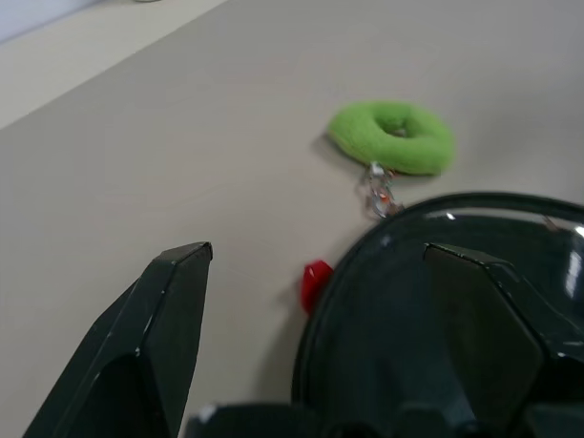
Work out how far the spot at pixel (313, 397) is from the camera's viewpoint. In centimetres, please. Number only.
13.6
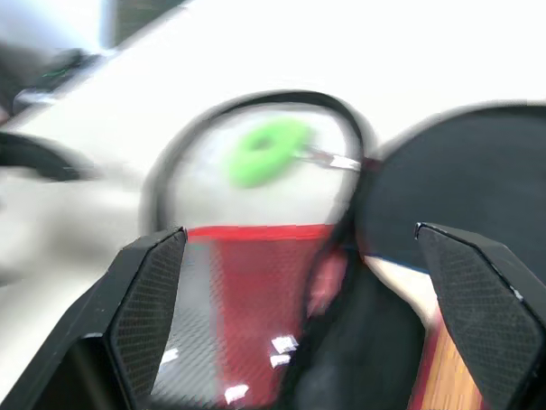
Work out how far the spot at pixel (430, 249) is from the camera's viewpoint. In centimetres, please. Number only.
10.0
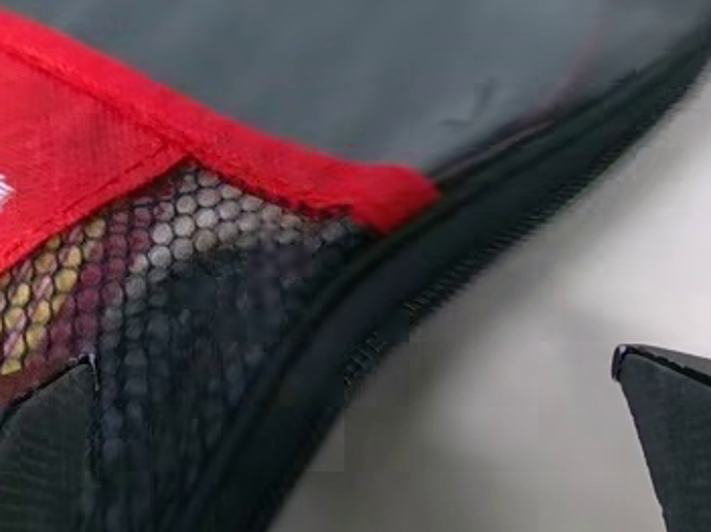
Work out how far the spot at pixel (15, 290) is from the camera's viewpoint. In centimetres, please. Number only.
12.3
